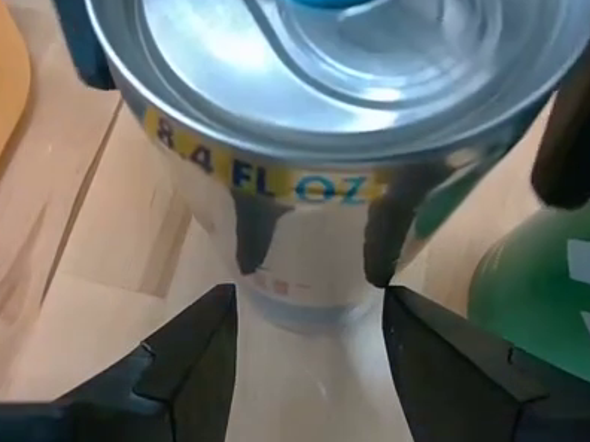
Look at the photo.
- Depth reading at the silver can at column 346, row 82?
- 5.8 cm.
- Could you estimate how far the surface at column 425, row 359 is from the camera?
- 8.4 cm.
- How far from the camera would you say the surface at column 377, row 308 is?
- 16.8 cm.
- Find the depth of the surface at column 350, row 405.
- 15.9 cm.
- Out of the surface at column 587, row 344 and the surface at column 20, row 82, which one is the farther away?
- The surface at column 20, row 82.
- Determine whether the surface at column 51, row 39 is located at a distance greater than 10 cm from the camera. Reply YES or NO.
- YES.
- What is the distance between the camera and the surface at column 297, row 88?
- 5.8 cm.
